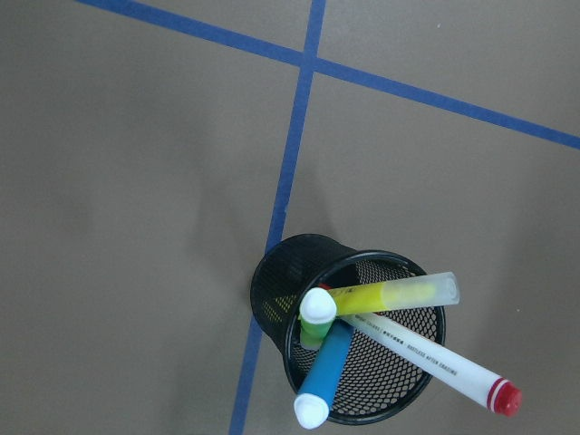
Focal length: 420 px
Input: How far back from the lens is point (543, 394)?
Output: Depth: 37.6 cm.
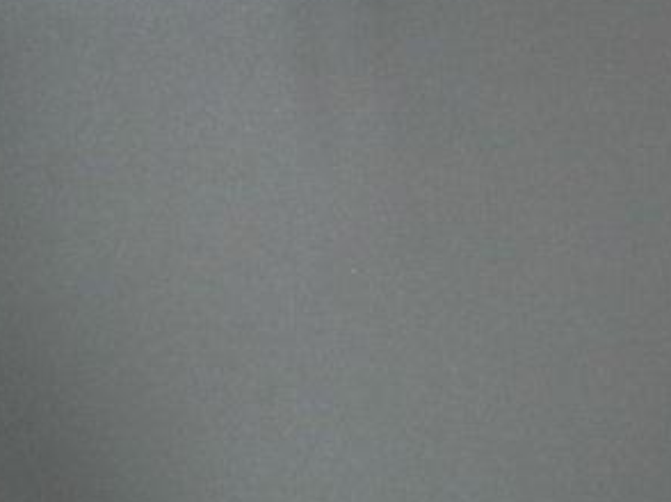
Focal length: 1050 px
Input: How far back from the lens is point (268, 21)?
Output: Depth: 32.7 cm.
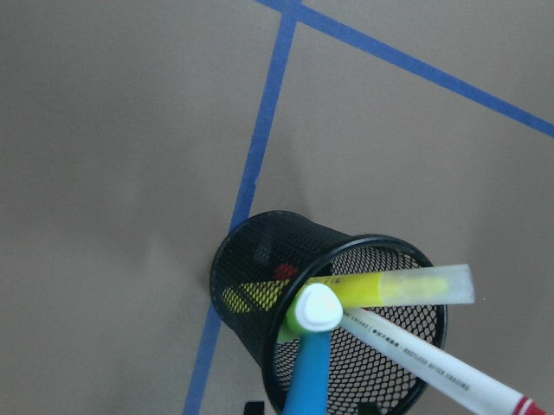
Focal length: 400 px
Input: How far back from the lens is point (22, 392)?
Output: Depth: 20.3 cm.
